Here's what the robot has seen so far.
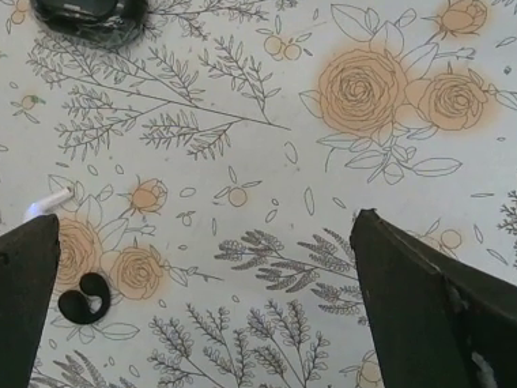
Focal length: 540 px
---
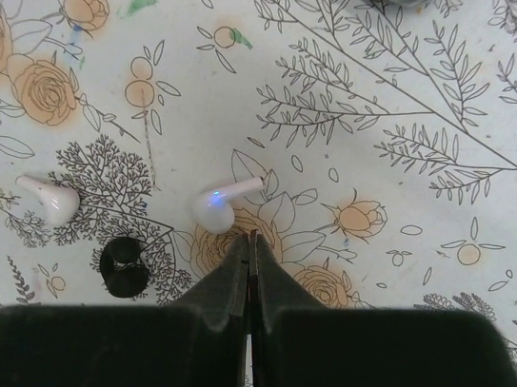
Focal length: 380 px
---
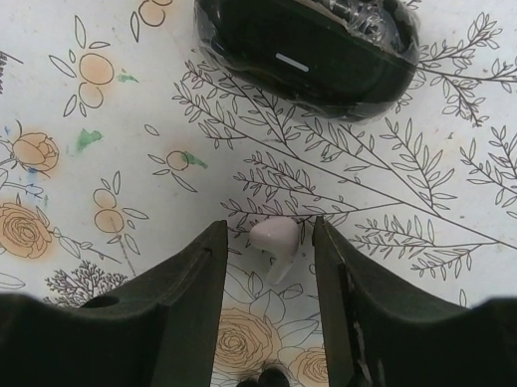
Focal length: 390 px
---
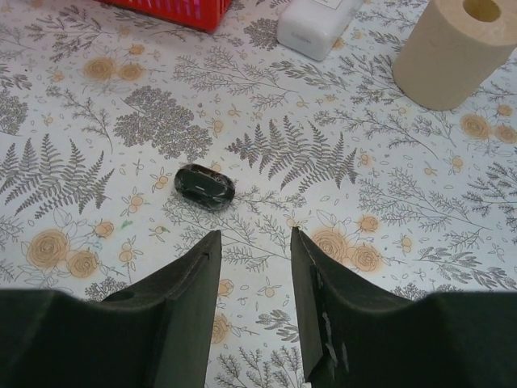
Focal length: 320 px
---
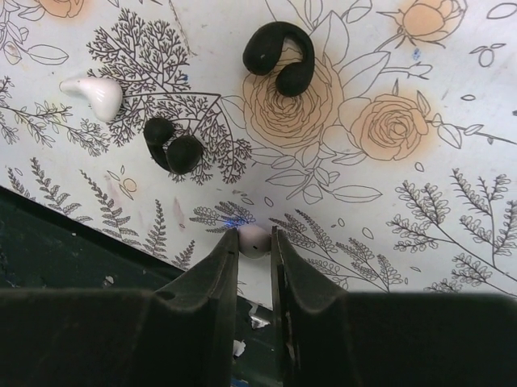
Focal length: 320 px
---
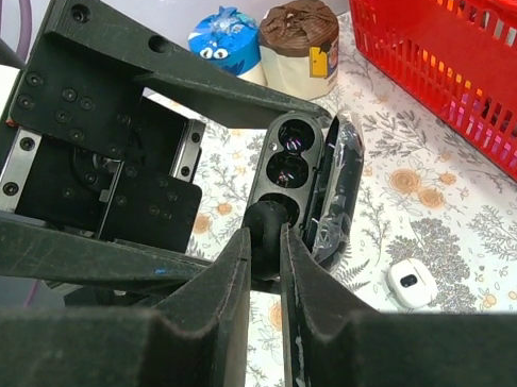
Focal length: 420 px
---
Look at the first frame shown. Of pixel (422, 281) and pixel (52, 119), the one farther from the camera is pixel (52, 119).
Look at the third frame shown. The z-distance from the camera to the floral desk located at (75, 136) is 15 cm.
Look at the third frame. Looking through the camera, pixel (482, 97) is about 12 cm away.
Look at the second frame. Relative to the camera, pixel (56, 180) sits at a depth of 17 cm.
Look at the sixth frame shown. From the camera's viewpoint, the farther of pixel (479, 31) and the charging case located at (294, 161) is pixel (479, 31).
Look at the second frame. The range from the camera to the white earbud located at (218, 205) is 15 cm.
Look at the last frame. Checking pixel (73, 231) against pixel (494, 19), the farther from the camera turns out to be pixel (494, 19).
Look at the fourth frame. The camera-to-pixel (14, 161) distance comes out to 36 cm.
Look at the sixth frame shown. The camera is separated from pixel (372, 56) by 67 cm.
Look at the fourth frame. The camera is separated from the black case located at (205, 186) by 33 cm.
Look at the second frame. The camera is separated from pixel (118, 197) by 17 cm.
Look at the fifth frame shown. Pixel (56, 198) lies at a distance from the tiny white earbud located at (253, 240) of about 11 cm.
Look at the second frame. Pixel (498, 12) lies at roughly 13 cm from the camera.
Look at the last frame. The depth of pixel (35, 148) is 18 cm.
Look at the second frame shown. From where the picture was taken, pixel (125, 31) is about 15 cm away.
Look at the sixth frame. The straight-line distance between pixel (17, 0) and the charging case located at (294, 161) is 63 cm.
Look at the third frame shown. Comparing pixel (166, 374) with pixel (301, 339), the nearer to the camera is pixel (166, 374).
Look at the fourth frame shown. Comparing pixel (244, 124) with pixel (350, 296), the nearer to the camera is pixel (350, 296).
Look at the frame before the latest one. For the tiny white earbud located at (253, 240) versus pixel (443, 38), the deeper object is the tiny white earbud located at (253, 240).
